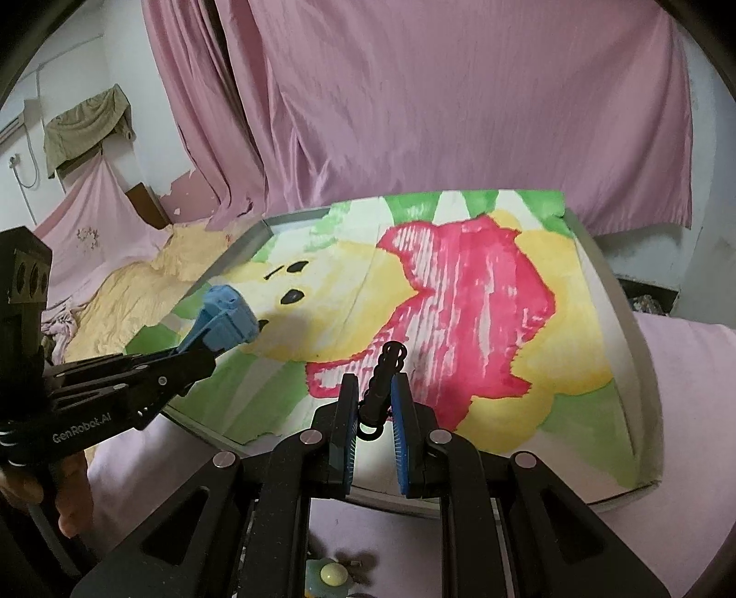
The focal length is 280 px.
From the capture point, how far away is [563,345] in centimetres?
14.5

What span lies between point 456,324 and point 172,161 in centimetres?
210.6

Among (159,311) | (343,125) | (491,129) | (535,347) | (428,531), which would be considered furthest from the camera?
(159,311)

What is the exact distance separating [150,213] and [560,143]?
267.3 cm

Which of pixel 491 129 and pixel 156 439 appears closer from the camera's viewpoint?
pixel 156 439

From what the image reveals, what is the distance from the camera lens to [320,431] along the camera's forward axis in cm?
7.7

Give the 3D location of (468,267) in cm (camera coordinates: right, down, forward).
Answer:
(7.9, -3.4, 21.6)

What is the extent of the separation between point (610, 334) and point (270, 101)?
1051 mm

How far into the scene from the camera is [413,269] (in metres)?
0.231

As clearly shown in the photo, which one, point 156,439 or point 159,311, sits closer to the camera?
point 156,439

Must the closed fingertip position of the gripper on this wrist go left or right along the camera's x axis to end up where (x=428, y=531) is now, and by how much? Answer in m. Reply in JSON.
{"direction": "right", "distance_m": 0.025}

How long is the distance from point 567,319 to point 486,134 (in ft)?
2.386

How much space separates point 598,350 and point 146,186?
2784 millimetres

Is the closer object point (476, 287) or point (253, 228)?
point (476, 287)

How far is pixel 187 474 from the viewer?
13.6 cm

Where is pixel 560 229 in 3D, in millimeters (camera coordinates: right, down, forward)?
(168, -71, 202)

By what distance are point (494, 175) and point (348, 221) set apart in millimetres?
658

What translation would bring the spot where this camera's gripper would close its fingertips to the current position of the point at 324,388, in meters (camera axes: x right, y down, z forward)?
(-0.029, 0.011, 0.036)

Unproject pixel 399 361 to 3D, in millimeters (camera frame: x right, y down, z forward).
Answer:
(15, 27, 148)

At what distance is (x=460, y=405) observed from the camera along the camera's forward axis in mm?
139

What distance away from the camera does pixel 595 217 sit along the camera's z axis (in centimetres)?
62.0

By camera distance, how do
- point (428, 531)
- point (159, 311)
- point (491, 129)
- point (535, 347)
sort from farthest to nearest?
point (159, 311)
point (491, 129)
point (535, 347)
point (428, 531)

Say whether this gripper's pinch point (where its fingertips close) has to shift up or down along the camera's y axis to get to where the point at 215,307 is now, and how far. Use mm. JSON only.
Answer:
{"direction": "up", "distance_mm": 38}

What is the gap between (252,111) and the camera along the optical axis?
76.0 centimetres

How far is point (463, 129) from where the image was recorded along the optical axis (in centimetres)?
65.5

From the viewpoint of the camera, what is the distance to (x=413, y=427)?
81mm

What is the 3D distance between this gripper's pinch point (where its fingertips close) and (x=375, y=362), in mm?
43
